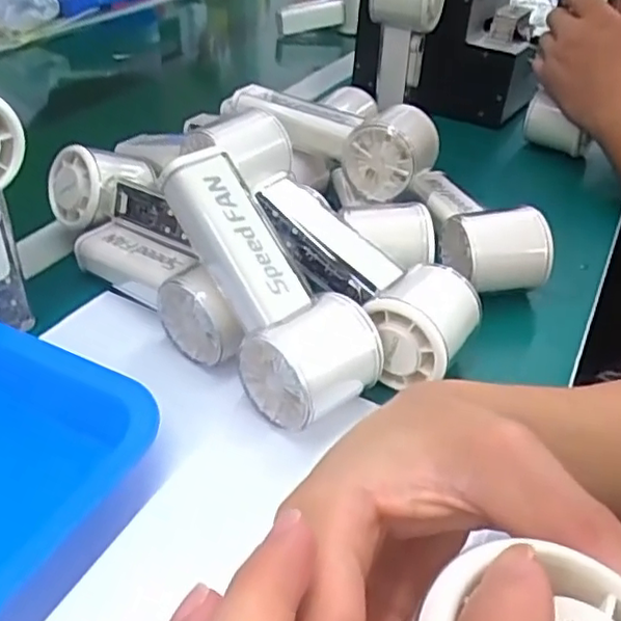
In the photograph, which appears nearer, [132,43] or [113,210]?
[113,210]

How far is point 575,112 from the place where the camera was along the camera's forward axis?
1.970ft

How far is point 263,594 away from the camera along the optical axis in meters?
0.116

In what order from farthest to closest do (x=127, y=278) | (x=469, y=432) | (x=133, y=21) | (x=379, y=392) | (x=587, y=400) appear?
(x=133, y=21) → (x=127, y=278) → (x=379, y=392) → (x=587, y=400) → (x=469, y=432)

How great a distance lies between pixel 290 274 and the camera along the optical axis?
34.8 cm

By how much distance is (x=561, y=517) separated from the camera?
0.152m

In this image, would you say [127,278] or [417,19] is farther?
[417,19]

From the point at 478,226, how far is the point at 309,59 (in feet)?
2.360

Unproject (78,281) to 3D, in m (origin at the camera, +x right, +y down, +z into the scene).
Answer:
(-0.159, -0.020, 0.452)

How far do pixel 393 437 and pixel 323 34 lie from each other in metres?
0.916

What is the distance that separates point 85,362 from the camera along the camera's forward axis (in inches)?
13.43

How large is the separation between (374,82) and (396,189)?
0.323m

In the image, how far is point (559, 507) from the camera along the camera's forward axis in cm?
15.5

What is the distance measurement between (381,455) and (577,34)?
0.540m

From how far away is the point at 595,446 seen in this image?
0.252m

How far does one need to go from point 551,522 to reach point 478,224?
0.304 metres

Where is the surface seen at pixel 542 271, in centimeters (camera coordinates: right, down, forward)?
(15.6, -2.6, 44.2)

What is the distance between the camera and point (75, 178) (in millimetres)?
453

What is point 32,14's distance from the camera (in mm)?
936

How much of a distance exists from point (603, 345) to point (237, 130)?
0.441 meters

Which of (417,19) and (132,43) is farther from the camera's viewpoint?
(132,43)

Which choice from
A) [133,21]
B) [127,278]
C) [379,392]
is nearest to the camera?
[379,392]

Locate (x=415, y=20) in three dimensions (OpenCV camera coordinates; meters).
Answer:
(0.100, -0.275, 0.624)
